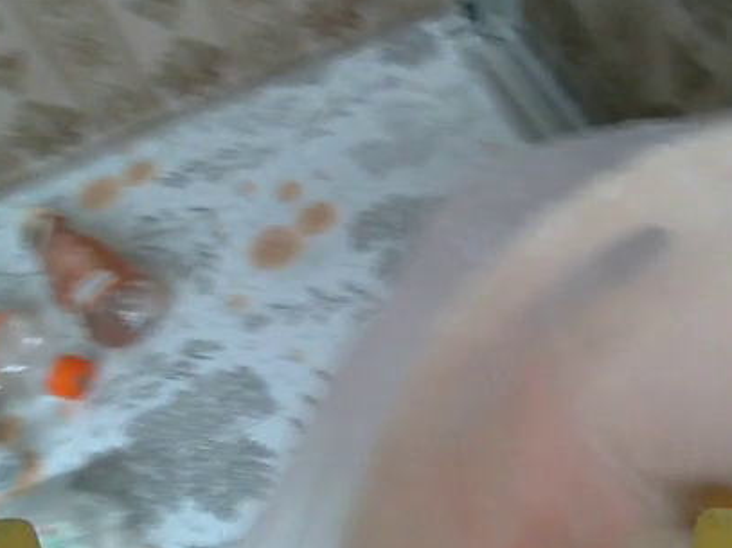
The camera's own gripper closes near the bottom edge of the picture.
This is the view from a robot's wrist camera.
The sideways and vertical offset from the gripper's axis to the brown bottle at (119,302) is 0.162 m left and 0.146 m down.
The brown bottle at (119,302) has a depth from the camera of 0.482 m.
